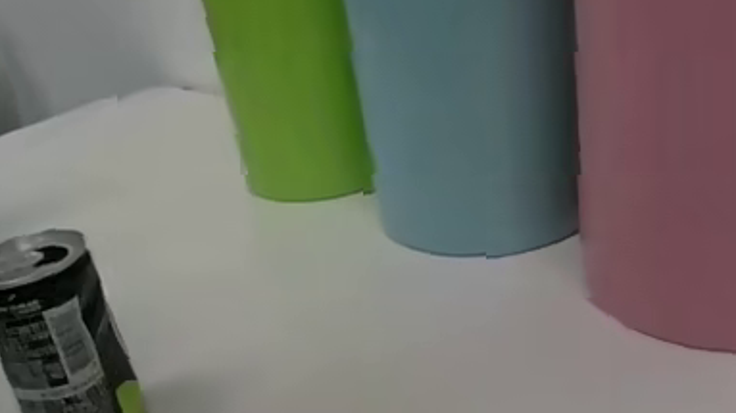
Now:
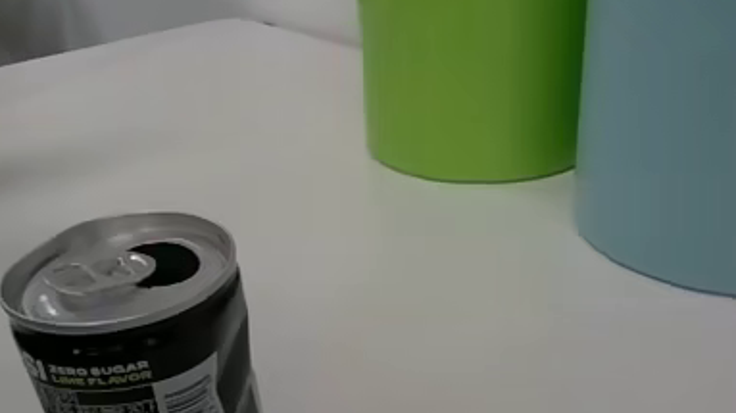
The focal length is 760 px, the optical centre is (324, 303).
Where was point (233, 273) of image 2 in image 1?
[83, 253]
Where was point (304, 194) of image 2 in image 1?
[193, 223]
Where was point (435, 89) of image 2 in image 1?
[276, 136]
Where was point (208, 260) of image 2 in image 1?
[73, 249]
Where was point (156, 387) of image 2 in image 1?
[45, 314]
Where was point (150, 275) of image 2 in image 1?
[40, 260]
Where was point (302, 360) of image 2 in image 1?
[176, 328]
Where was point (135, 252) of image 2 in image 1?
[33, 251]
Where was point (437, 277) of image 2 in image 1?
[275, 267]
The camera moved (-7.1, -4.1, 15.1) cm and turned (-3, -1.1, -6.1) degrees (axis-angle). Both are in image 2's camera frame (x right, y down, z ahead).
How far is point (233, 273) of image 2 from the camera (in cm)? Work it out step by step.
Match in image 1: (83, 253)
Lens distortion: small
Without the rotation = (83, 253) rotated by (3, 1.1, 6.1) degrees = (106, 189)
Shift in x = 106 - 233 = -127 px
Pixels from centre = 106 - 324 = -218 px
Depth = (focal length * move right - pixels from centre * move ahead) / shift = (760 * (-7.1) - (-218) * 15.1) / (-127) = (-5396 - (-3291.8)) / (-127) = -2104.2 / (-127) = 16.6 cm
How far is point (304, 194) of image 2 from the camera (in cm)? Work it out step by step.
Match in image 1: (193, 223)
Lens distortion: small
Without the rotation = (193, 223) rotated by (3, 1.1, 6.1) degrees = (218, 170)
Shift in x = 218 - 304 = -86 px
Pixels from centre = 218 - 324 = -106 px
Depth = (focal length * move right - pixels from centre * move ahead) / shift = (760 * (-7.1) - (-106) * 15.1) / (-86) = (-5396 - (-1600.6)) / (-86) = -3795.4 / (-86) = 44.1 cm
